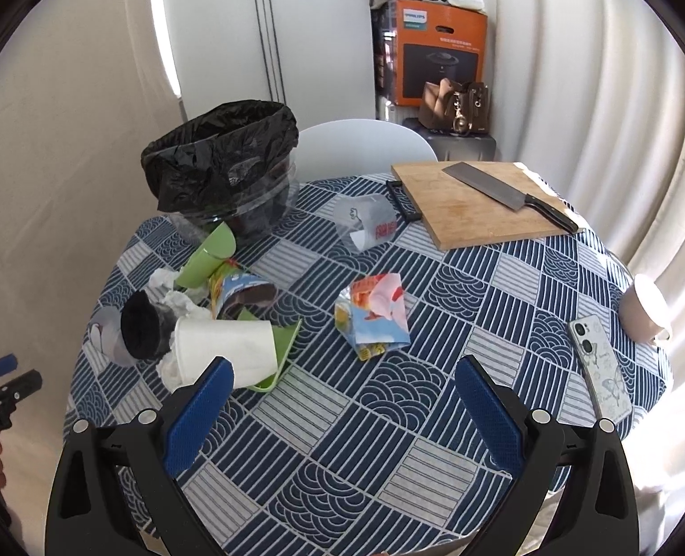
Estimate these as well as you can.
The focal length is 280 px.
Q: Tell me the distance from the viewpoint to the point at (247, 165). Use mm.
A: 307 millimeters
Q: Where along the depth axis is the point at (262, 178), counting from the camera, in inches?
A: 13.2 inches
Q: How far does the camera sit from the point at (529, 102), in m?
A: 0.686 meters
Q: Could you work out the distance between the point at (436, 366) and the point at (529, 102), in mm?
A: 1047 millimeters
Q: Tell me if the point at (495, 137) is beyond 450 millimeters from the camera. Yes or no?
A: Yes
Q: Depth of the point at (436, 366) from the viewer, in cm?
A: 27.0 centimeters
